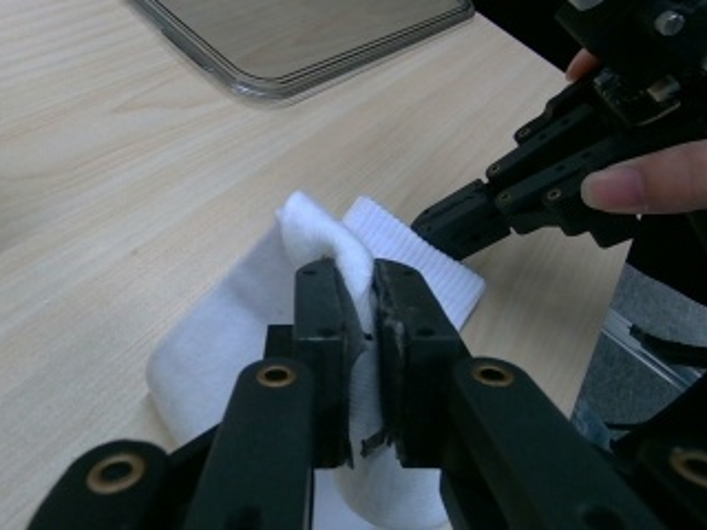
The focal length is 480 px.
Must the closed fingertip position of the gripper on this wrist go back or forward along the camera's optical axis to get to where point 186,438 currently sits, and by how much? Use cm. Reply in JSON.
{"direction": "forward", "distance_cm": 3.6}

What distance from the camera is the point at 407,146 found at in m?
0.30

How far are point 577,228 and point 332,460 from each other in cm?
14.7

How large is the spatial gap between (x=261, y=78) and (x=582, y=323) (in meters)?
0.23

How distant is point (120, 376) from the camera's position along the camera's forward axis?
162mm

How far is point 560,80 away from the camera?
438mm

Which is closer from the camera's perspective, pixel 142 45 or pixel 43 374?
pixel 43 374

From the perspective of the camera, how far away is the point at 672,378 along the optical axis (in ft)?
4.11

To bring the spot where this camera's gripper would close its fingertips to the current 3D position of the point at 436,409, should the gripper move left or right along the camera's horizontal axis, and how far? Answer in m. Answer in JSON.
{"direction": "right", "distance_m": 0.017}

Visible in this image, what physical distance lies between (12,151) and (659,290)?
1606 mm

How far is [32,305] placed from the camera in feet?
0.53

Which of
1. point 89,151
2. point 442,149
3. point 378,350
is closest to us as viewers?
point 378,350

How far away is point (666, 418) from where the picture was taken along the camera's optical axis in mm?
422

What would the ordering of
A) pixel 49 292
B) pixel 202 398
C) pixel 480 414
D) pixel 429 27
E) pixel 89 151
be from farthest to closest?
pixel 429 27 → pixel 89 151 → pixel 49 292 → pixel 202 398 → pixel 480 414

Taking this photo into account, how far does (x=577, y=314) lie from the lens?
270 millimetres

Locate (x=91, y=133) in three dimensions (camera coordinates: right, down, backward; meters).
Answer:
(-0.122, -0.061, -0.214)

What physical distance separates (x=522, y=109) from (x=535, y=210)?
219mm

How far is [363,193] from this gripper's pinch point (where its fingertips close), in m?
0.16

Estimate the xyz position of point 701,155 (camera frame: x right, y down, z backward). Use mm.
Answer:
(104, -33, -152)

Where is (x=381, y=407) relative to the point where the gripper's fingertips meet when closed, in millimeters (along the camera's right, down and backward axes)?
(9, 31, 17)

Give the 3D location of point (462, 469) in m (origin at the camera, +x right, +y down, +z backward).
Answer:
(0.016, 0.029, -0.070)

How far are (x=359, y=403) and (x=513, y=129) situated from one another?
318mm

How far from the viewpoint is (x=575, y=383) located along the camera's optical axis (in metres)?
0.24

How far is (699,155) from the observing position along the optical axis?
0.15 m

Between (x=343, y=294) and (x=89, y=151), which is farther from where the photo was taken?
(x=89, y=151)

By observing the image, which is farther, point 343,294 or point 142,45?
point 142,45

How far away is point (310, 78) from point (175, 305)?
0.18 metres
